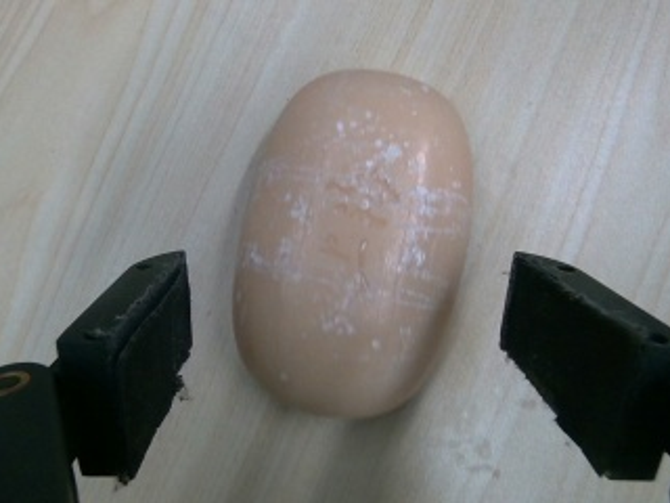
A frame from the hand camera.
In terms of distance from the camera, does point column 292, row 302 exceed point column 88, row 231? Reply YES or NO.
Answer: NO
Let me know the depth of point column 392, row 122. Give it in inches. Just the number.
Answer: 4.5
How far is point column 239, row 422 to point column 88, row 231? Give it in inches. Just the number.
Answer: 2.9
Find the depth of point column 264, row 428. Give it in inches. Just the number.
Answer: 5.2
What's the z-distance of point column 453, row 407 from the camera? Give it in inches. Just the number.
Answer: 5.2
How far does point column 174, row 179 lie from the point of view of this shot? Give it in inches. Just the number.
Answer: 5.5
